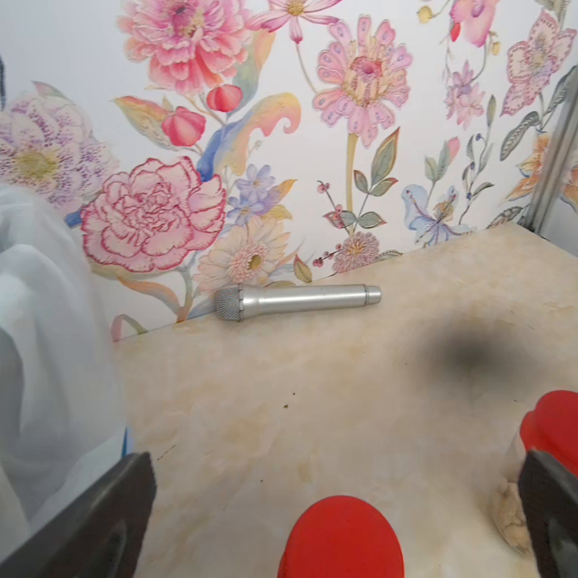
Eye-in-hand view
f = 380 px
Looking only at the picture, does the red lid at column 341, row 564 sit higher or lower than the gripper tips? lower
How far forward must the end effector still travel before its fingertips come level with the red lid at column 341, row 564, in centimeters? 5.0
